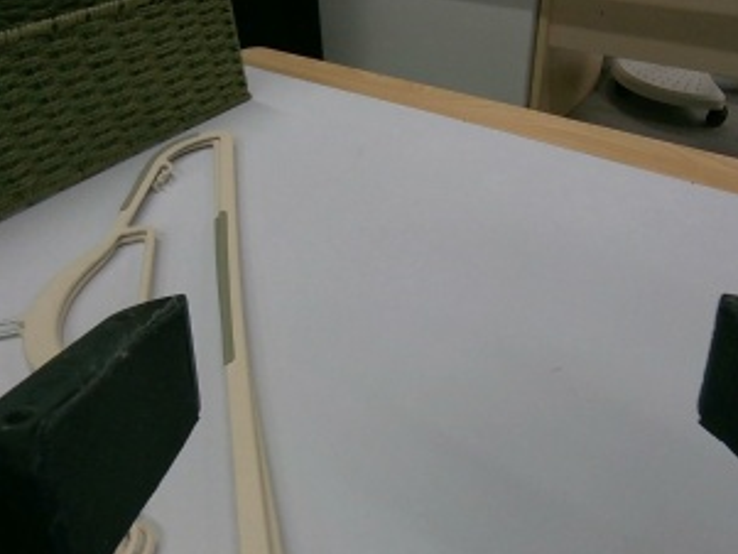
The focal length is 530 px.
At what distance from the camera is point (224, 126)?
52.1cm

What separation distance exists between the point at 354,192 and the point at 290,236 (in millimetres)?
68

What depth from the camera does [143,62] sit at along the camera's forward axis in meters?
0.462

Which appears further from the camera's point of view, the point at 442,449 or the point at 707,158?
the point at 707,158

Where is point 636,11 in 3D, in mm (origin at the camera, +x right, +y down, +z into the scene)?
(642, -640, 1239)

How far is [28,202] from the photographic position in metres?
0.432

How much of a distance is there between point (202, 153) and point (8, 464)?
458 millimetres

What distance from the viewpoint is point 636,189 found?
0.381 m

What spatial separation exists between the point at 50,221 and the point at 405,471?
1.118ft

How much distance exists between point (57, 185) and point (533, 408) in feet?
1.332

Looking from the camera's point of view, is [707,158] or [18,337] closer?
[18,337]

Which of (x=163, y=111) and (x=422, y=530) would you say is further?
(x=163, y=111)

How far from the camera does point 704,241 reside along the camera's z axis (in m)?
0.333

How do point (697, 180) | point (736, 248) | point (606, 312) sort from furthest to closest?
point (697, 180) > point (736, 248) > point (606, 312)

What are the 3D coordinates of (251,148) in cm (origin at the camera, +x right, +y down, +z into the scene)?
(-10.4, -11.5, 48.3)

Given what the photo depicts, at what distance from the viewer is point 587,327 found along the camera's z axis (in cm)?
29.0

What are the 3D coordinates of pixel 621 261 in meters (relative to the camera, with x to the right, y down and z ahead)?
(0.159, -0.010, 0.327)

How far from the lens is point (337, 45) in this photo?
176.9 centimetres

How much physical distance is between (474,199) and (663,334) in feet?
0.539

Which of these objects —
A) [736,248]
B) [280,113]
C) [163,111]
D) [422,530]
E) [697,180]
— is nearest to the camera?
[422,530]

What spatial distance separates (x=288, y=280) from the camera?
34.4cm

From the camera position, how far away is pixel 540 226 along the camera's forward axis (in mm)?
360
